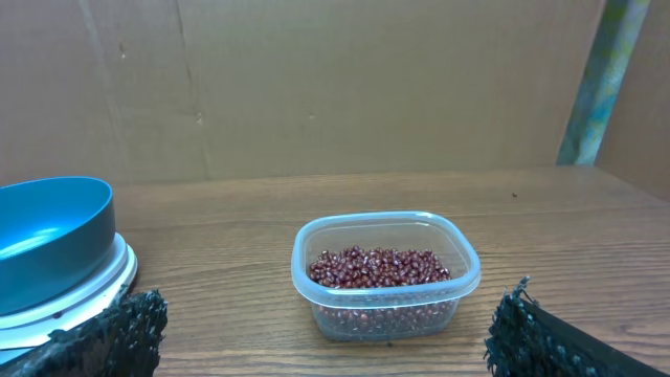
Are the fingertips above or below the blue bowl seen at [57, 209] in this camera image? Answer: The fingertips appear below the blue bowl seen at [57, 209] in the camera image.
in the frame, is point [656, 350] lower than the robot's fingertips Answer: Yes.
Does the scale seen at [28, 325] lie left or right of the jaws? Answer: The answer is left.
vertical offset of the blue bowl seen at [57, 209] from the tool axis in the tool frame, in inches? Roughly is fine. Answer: Move 4 in down.
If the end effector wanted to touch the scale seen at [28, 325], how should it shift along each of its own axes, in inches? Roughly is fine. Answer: Move the gripper 10 in left, 6 in down and 6 in forward.
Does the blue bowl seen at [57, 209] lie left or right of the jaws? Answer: The answer is left.
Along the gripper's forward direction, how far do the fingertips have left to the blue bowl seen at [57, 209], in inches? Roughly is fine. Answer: 10 in more.
